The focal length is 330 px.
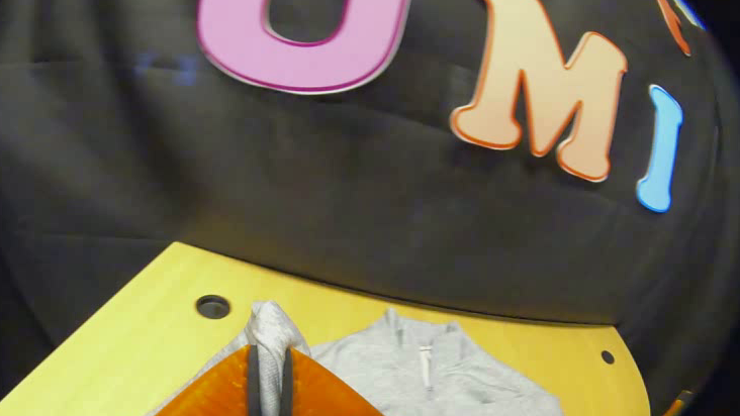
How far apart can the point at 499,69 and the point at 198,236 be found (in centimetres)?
57.1

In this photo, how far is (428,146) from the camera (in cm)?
44.8

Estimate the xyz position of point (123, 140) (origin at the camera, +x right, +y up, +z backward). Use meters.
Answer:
(-0.390, 0.131, -0.403)

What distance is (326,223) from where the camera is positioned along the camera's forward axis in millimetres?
490

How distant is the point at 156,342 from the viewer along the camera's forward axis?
29.5 centimetres

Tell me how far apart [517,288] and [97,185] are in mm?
793

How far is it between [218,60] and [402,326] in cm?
52.4

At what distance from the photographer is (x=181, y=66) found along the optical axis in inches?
14.70

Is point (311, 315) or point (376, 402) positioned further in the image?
point (311, 315)

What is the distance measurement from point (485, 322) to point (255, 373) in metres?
0.580

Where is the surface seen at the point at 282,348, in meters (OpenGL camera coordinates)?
(-0.036, -0.073, -0.130)

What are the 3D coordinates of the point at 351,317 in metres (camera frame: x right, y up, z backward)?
(-0.022, -0.193, -0.481)

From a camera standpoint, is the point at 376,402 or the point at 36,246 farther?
the point at 36,246

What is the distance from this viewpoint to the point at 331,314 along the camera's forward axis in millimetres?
470

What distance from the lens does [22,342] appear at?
35.6cm

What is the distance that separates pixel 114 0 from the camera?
11.47 inches

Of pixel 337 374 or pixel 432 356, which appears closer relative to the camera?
pixel 337 374

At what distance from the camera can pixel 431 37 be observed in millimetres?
381

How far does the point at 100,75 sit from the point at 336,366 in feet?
2.018

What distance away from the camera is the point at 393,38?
34.2 cm

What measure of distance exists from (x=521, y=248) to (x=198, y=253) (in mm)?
563
